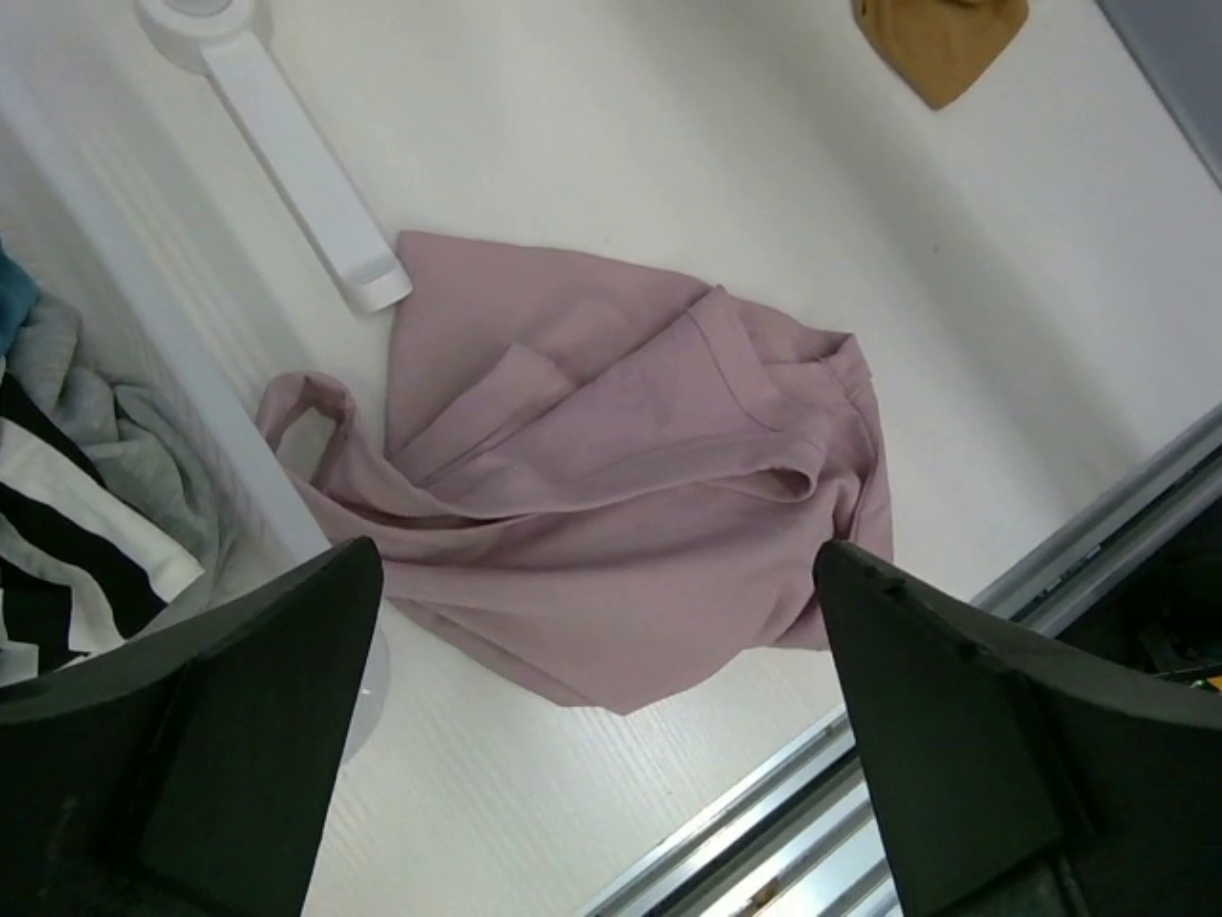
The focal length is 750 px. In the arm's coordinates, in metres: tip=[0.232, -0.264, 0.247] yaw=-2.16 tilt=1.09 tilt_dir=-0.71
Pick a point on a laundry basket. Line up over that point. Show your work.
Laundry basket: at (65, 234)
Spot straight below the gripper: (510, 596)
Error right in the picture ≈ -0.181 m
Error up in the picture ≈ 0.133 m
Picture right, in the arm's axes = (cos(yaw), sin(yaw)) = (cos(-2.16), sin(-2.16)) = (-0.556, -0.831)
Picture up, in the arm's axes = (-sin(yaw), cos(yaw)) = (0.831, -0.556)
Move = error right × picture right + error up × picture up = -0.181 × (-0.556, -0.831) + 0.133 × (0.831, -0.556) = (0.211, 0.076) m
Goal = tip + move = (0.232, -0.264) + (0.211, 0.076) = (0.443, -0.188) m
Length of the move = √(0.211² + 0.076²) = 0.224 m
Lined up before moving (within 0.02 m)? 0.224 ≥ 0.02, so no
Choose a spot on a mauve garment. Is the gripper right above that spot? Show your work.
Mauve garment: at (621, 467)
Spot straight below the gripper: (510, 596)
Error right in the picture ≈ 0.051 m
Error up in the picture ≈ 0.063 m
Picture right, in the arm's axes = (cos(yaw), sin(yaw)) = (cos(-2.16), sin(-2.16)) = (-0.556, -0.831)
Picture up, in the arm's axes = (-sin(yaw), cos(yaw)) = (0.831, -0.556)
Move = error right × picture right + error up × picture up = 0.051 × (-0.556, -0.831) + 0.063 × (0.831, -0.556) = (0.024, -0.077) m
Goal = tip + move = (0.232, -0.264) + (0.024, -0.077) = (0.256, -0.341) m
Length of the move = √(0.024² + (-0.077)²) = 0.081 m
Lined up (within 0.02 m)? 0.081 ≥ 0.02, so no
